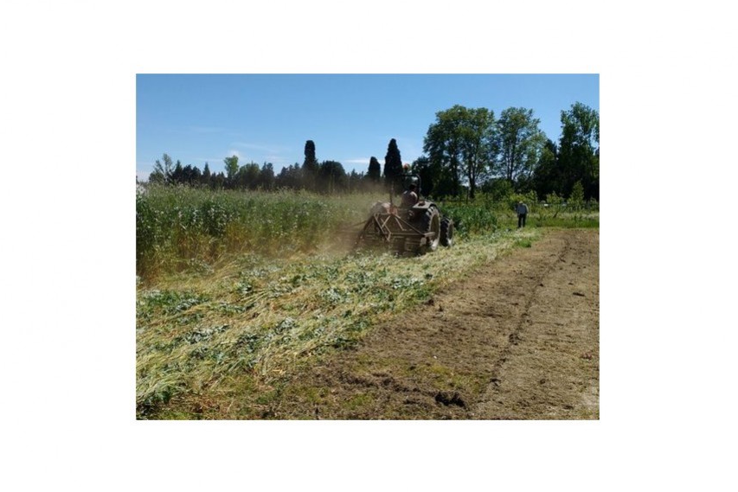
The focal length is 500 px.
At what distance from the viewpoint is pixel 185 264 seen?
22.7ft

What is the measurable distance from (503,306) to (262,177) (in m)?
3.08

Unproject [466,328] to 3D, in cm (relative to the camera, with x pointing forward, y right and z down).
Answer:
(477, 94, 79)

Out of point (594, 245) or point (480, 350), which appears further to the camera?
point (594, 245)

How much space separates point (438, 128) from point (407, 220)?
159 inches

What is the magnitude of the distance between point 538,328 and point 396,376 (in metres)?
1.81

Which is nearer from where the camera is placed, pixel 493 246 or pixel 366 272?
pixel 366 272

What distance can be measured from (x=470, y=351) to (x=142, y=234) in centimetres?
450

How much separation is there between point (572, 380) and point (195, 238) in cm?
543

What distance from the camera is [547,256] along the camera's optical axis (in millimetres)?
9071

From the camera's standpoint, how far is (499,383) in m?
3.55

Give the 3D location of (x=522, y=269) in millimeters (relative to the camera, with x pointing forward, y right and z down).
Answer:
(7912, 2429, 371)

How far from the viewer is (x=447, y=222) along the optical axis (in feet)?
33.7

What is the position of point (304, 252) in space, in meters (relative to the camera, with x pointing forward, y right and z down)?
(8.48, -1.10, 0.12)

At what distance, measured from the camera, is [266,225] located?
322 inches

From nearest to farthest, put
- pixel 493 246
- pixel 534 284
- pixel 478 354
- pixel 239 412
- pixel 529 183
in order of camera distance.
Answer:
pixel 239 412 < pixel 478 354 < pixel 529 183 < pixel 534 284 < pixel 493 246

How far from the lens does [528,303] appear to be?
5.67m

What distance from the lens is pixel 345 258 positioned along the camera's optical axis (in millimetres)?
7948

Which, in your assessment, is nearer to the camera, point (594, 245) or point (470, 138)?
point (470, 138)

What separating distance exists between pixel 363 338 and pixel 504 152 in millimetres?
2138

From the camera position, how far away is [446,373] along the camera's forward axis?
3.71m

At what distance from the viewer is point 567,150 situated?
4.44 m

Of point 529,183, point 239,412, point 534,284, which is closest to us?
point 239,412
